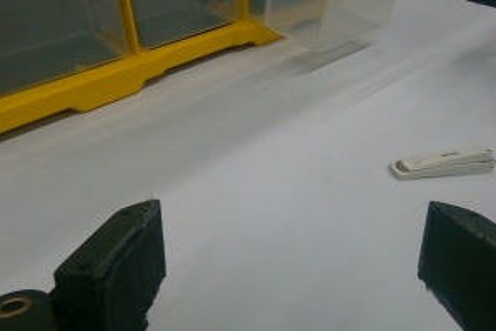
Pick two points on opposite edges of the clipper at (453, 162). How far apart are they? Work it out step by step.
Physical span ~ 7.3 cm
Edge pixels: (390, 170), (494, 158)
Span in pixels = sqrt((494 - 390)**2 + (170 - 158)**2) = 105 px
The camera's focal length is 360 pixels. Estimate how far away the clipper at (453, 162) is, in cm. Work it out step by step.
Distance from the camera = focal length * physical span / span in pixels = 360 * 7.3 / 105 = 25.0 cm
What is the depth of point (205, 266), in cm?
18.9
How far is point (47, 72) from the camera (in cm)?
26.2
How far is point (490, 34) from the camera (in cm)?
42.9
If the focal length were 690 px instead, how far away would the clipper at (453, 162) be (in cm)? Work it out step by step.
Distance from the camera = focal length * physical span / span in pixels = 690 * 7.3 / 105 = 48.0 cm
